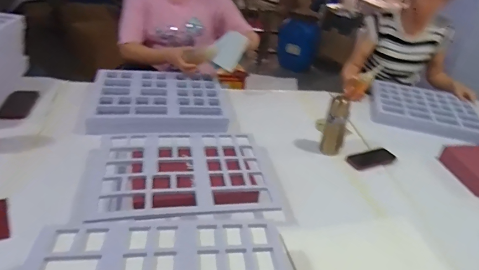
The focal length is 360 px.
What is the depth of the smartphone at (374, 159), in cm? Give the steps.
Edges: (349, 164), (393, 154)
True size parallel to the image plane ≈ 14.8 cm
Size in pixels = √((393 - 349)² + (164 - 154)²) = 45 px
Depth = focal length · true size / size in pixels = 360 · 14.8 / 45 = 118.4 cm
